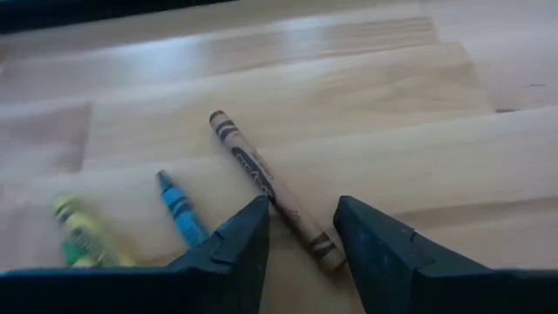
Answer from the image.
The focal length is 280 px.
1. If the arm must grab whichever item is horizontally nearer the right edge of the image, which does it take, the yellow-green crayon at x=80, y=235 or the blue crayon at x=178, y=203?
The blue crayon.
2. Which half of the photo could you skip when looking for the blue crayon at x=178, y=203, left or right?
Right.
